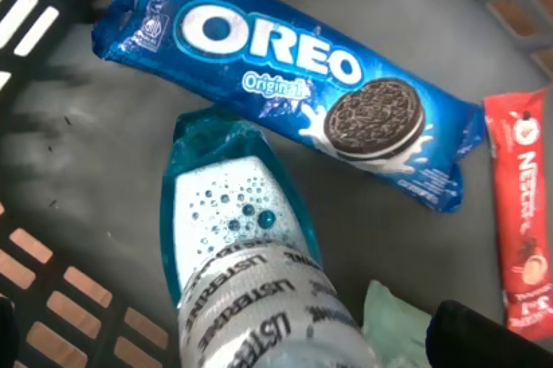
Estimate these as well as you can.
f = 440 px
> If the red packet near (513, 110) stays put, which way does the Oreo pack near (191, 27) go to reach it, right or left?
right
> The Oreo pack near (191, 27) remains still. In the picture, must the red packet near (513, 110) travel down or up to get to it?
up
